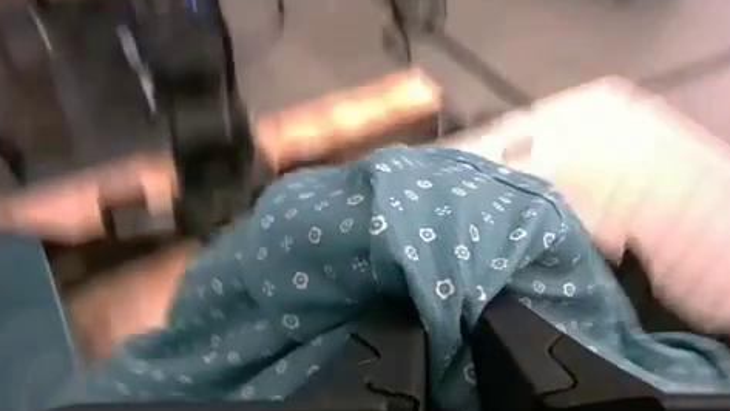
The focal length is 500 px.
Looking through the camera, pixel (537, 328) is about 7.4 cm away.
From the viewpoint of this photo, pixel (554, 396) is 5.6 cm away.
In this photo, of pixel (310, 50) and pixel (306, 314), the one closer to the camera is pixel (306, 314).
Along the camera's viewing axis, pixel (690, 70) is 253.2 cm out.
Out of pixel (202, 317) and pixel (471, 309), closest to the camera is pixel (471, 309).
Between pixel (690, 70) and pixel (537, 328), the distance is 307.5 cm.
